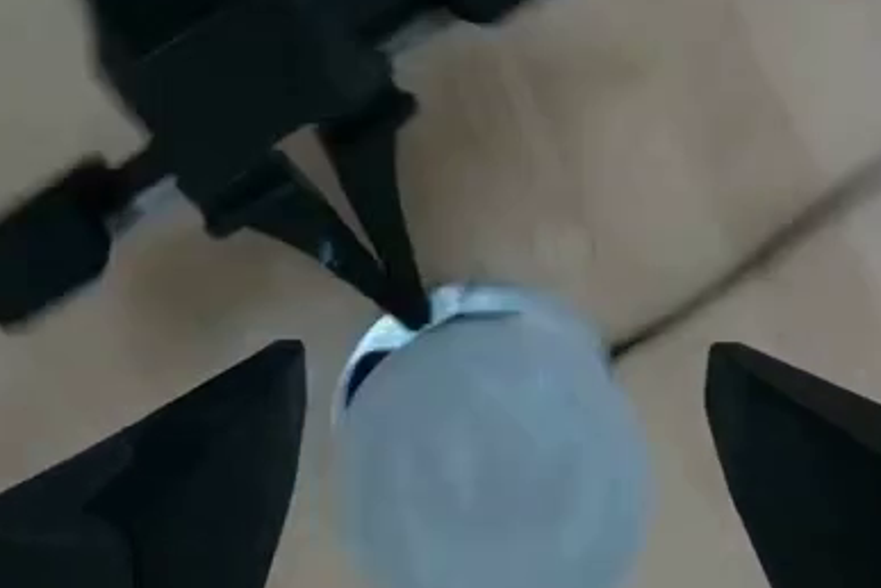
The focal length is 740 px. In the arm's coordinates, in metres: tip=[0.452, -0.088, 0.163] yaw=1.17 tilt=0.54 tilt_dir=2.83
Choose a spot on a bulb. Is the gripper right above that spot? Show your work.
Bulb: pixel (492, 466)
Going straight down, the gripper lands at: (502, 363)
Offset right in the picture ~ -0.002 m
Offset up in the picture ~ -0.016 m
Picture right, in the arm's axes = (cos(yaw), sin(yaw)) = (cos(1.17), sin(1.17)) = (0.390, 0.921)
Picture up, in the arm's axes = (-sin(yaw), cos(yaw)) = (-0.921, 0.390)
Move = offset right * picture right + offset up * picture up = -0.002 * (0.390, 0.921) + (-0.016) * (-0.921, 0.390) = (0.014, -0.008) m
Goal = tip + move = (0.452, -0.088) + (0.014, -0.008) = (0.466, -0.096) m
Distance to move = sqrt(0.014**2 + (-0.008)**2) = 0.016 m
Lined up (within 0.02 m)? 0.016 < 0.02, so yes
